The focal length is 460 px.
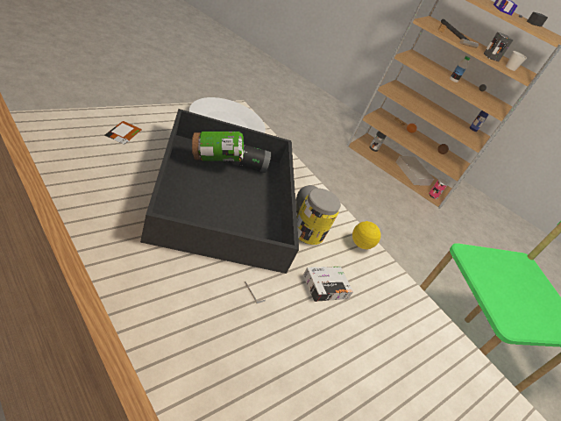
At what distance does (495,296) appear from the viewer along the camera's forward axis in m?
1.640

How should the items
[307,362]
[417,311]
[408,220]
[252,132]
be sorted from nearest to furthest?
[307,362] < [417,311] < [252,132] < [408,220]

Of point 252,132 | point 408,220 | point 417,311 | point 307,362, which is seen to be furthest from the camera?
point 408,220

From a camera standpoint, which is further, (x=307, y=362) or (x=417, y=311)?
(x=417, y=311)

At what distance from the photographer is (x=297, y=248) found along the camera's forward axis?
0.908 meters

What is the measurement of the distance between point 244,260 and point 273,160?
0.397 m

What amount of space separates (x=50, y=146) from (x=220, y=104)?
1.671 feet

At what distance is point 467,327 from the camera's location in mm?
2163

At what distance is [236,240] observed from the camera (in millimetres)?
887

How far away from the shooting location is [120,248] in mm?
858

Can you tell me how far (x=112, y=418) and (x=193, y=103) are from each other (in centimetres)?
102.3

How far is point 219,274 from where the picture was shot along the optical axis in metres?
0.893

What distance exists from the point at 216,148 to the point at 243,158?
9.3 cm

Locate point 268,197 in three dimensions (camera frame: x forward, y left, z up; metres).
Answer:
(1.116, 0.029, 0.031)

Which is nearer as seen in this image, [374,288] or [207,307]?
[207,307]

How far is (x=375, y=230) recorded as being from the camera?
1058 mm

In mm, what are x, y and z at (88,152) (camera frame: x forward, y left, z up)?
(1026, 429, 131)

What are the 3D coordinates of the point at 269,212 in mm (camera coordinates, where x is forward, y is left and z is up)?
(1075, 26, -5)

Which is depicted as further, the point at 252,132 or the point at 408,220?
the point at 408,220

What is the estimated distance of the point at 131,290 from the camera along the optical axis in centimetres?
79.9

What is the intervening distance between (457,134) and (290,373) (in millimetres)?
2270

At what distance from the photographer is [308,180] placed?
4.054 ft

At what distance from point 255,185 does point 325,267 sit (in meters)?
0.294
